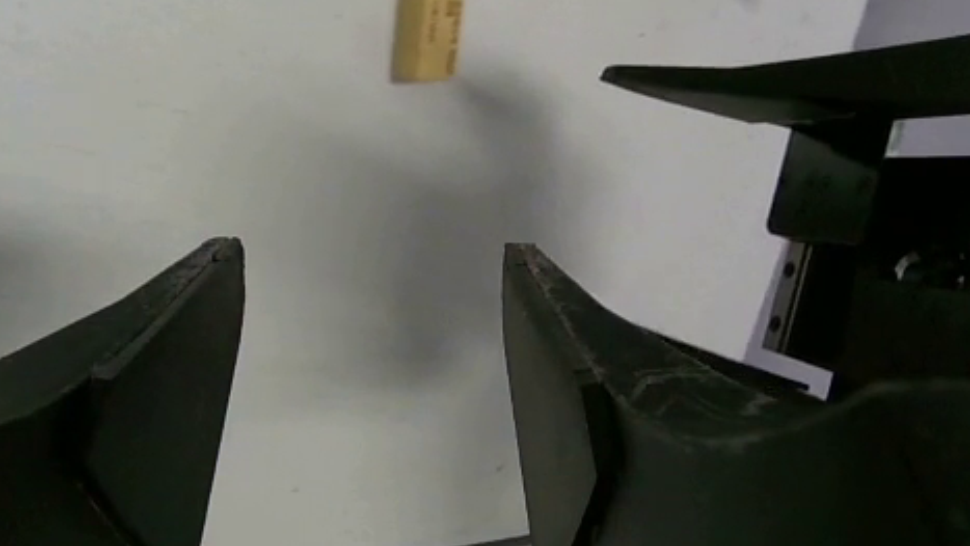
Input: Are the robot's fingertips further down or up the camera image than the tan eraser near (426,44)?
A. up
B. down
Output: B
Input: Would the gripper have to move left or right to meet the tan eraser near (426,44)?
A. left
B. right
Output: B
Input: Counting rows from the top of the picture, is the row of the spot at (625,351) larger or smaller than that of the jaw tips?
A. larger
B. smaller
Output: A
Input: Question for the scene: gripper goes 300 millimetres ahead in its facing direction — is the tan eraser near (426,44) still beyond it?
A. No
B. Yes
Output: A
